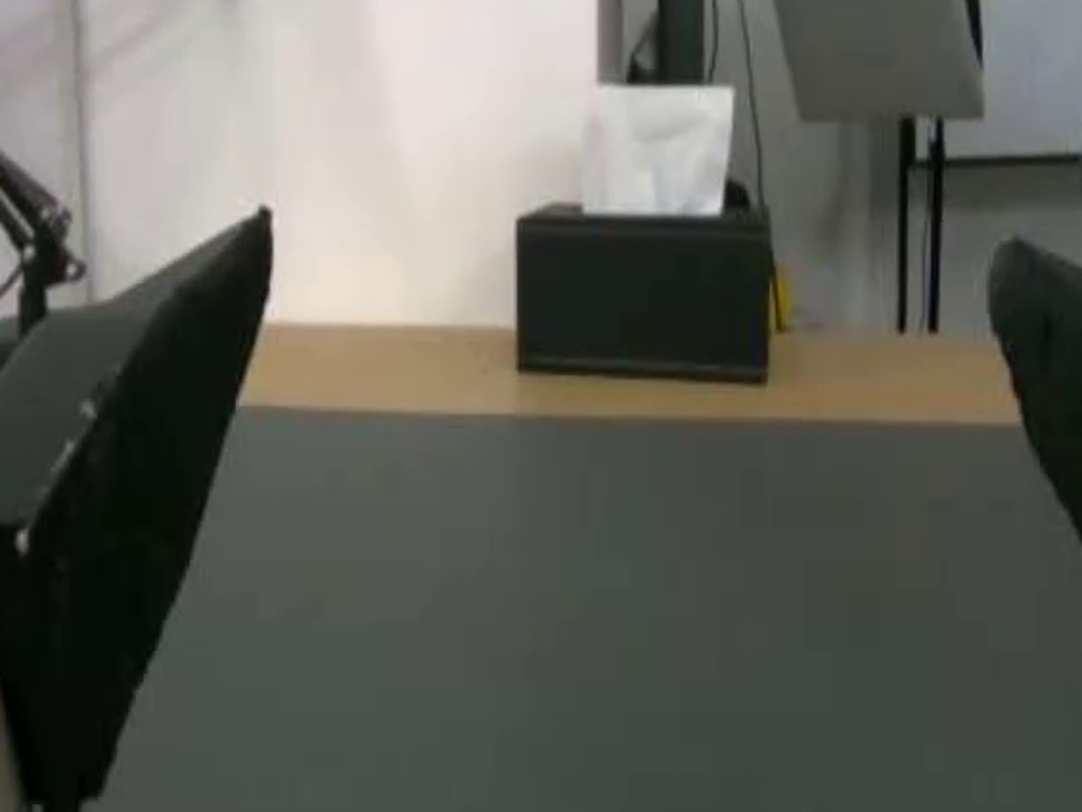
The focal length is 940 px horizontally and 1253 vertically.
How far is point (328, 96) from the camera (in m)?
0.930
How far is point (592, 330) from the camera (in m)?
0.738
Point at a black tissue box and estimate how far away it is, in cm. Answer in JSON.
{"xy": [625, 293], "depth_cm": 73.1}
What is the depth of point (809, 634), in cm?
38.0
